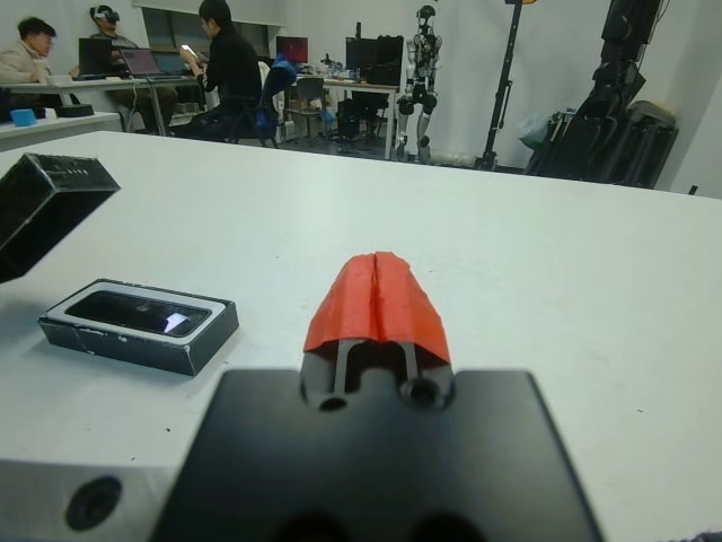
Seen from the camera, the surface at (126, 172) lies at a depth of 51.2cm.
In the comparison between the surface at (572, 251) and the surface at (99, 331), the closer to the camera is the surface at (99, 331).
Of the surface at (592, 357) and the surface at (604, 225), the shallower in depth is the surface at (592, 357).
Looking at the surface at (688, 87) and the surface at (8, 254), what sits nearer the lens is the surface at (8, 254).
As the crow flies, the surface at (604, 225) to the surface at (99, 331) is 52.8cm.
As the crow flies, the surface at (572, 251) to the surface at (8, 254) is 48.1cm.
